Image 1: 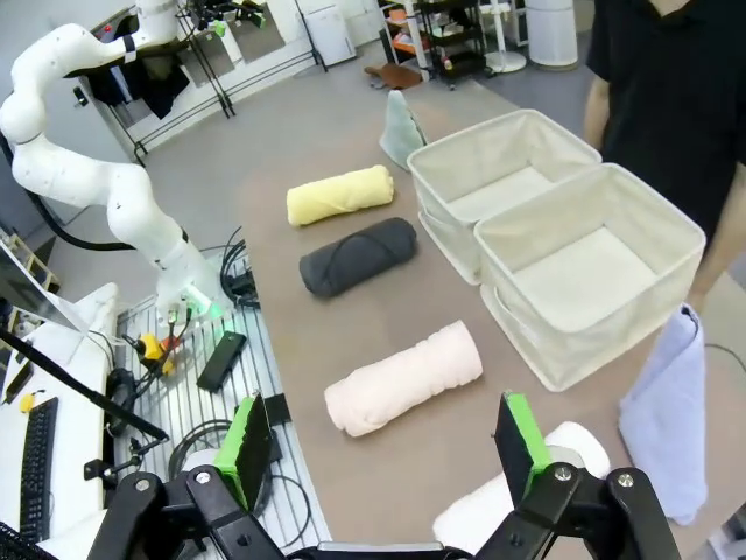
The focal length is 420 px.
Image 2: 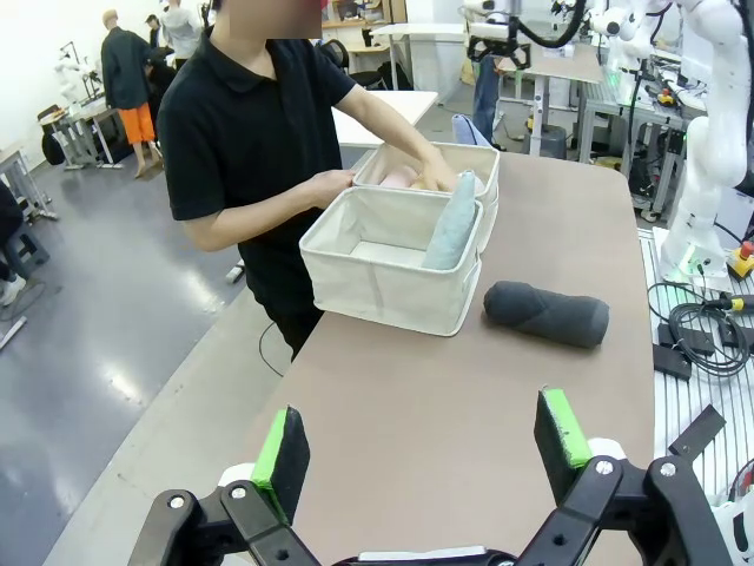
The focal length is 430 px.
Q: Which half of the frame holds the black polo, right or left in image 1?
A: right
